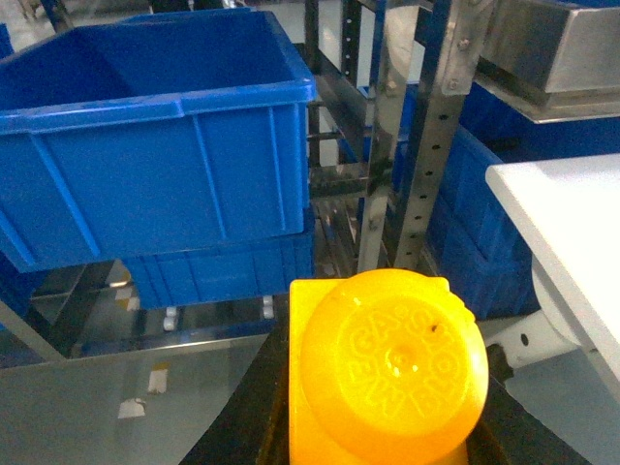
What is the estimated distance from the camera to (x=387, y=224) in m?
0.76

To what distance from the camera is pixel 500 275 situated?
2.230 ft

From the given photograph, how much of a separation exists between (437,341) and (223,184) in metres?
0.34

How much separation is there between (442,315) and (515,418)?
0.070 feet

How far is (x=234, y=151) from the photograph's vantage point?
1.183 feet

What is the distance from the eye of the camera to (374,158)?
0.57 metres

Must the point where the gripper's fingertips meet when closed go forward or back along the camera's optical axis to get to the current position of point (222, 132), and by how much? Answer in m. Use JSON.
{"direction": "forward", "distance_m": 0.246}

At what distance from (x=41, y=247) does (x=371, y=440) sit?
0.43 meters

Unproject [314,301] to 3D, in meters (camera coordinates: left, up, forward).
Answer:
(0.002, -0.012, 0.079)

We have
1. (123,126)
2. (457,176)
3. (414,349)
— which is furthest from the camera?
(457,176)

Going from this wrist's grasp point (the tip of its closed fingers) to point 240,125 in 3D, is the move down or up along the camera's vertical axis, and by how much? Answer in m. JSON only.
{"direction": "up", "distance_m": 0.126}

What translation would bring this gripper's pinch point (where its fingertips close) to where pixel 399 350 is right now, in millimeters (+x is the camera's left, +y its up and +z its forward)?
(-4, 5, -37)

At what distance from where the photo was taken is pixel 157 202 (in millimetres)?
378

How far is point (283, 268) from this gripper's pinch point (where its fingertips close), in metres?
0.77

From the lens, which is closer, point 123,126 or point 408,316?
point 408,316

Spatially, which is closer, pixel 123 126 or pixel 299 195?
pixel 123 126

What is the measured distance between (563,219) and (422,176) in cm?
24.2

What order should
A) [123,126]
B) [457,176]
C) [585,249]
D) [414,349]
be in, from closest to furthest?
[414,349] < [123,126] < [585,249] < [457,176]

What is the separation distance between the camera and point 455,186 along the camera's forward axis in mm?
724

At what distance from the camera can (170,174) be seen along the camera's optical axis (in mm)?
362

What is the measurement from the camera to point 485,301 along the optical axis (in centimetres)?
72.6

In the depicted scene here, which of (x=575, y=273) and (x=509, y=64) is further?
(x=509, y=64)

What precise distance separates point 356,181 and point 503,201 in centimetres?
20.8

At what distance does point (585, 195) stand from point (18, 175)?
1.883 feet

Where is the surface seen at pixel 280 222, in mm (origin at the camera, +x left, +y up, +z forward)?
(45, 23, 425)

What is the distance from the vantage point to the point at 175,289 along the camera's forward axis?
2.777 feet

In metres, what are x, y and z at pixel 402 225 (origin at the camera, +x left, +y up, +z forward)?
(-0.141, 0.032, 0.702)
